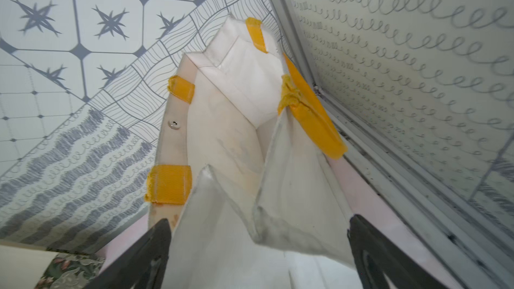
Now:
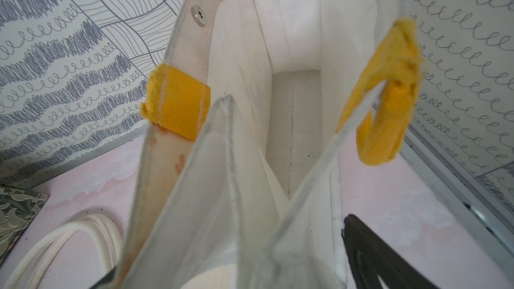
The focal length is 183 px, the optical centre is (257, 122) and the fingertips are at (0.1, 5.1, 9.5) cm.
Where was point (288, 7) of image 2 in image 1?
[242, 83]
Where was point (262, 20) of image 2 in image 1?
[230, 98]
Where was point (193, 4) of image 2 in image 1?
[169, 119]
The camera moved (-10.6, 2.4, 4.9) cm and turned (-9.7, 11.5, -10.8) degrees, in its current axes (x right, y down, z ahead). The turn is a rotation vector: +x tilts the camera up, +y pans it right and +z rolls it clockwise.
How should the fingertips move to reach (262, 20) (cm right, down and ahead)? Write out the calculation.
Match in image 1: (230, 98)
Lens distortion: small
Corrected for the turn = (230, 98) rotated by (9.7, -11.5, 10.8) degrees = (198, 55)
Disparity in x = 198 - 262 = -64 px
Pixels from centre = 198 - 257 = -59 px
Depth = (focal length · move right - pixels from centre · move ahead) / disparity = (183 · (-10.6) - (-59) · 4.9) / (-64) = (-1939.8 - (-289.1)) / (-64) = -1650.7 / (-64) = 25.8 cm
Right of the camera ≈ 0.7 cm
Down from the camera ≈ -13.3 cm
Offset = (right, down, depth) - fingertips = (0.7, -13.3, 25.8) - (0.1, 5.1, 9.5) = (0.6, -18.4, 16.3) cm
Would the fingertips close on that exact spot? no
